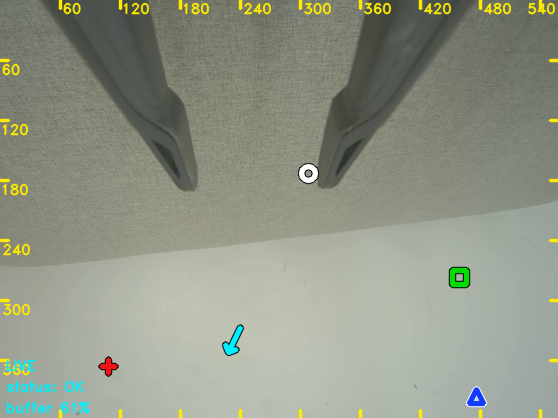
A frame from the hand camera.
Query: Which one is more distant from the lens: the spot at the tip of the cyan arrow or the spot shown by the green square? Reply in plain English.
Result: The spot shown by the green square is further.
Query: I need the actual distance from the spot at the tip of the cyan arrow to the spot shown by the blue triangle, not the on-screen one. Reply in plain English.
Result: approx 18.1 inches
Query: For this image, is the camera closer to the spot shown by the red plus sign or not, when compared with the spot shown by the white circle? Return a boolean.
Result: false
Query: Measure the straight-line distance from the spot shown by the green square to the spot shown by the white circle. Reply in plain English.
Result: Just about 21.8 inches.
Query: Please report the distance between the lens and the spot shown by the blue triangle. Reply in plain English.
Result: 23.2 inches.
